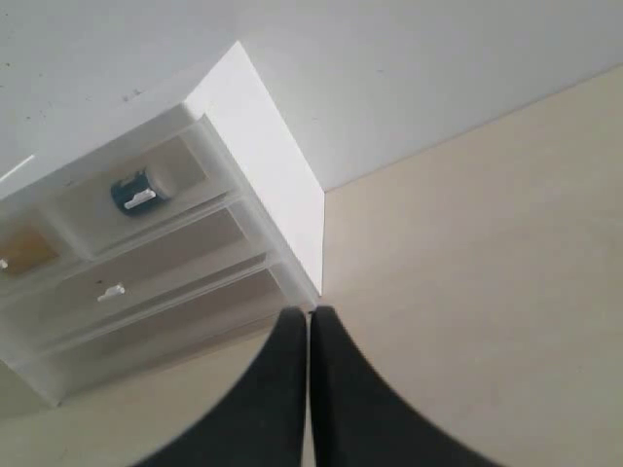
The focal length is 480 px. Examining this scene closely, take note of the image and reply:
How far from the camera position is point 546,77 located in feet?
1.921

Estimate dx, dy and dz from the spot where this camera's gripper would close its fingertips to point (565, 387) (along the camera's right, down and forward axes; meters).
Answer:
(0.157, 0.075, 0.178)

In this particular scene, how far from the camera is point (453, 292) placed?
412 mm

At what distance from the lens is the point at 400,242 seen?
51.0cm

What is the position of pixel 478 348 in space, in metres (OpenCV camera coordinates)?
(0.123, 0.098, 0.353)

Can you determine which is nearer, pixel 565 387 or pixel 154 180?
pixel 565 387

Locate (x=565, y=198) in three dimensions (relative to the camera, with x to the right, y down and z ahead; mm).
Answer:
(234, -15, 444)

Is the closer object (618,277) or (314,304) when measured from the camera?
(618,277)

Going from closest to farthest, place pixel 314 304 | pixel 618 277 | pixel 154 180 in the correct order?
pixel 618 277 → pixel 154 180 → pixel 314 304

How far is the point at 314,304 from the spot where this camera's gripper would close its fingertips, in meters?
0.376

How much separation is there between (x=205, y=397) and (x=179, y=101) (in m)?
0.273

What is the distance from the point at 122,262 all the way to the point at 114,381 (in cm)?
17.0

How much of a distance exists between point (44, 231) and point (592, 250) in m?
0.477

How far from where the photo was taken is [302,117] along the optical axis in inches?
24.59

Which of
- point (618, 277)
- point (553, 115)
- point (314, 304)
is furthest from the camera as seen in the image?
point (553, 115)

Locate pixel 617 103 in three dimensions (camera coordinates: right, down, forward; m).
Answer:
(0.336, -0.122, 0.530)

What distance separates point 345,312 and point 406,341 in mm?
81

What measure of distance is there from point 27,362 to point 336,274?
359 mm

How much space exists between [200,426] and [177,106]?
34.4 cm

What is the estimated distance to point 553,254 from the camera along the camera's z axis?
1.294 ft

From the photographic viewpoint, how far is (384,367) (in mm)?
381

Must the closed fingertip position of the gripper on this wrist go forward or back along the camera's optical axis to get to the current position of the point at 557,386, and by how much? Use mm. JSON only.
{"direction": "forward", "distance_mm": 181}

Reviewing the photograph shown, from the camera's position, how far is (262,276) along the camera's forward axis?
0.475 meters

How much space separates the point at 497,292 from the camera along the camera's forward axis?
0.389 meters

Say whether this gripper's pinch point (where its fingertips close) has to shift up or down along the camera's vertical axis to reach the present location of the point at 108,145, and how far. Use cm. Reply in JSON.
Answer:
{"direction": "up", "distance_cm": 9.0}

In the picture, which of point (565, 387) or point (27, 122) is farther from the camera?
point (27, 122)

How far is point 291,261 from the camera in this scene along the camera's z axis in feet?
1.540
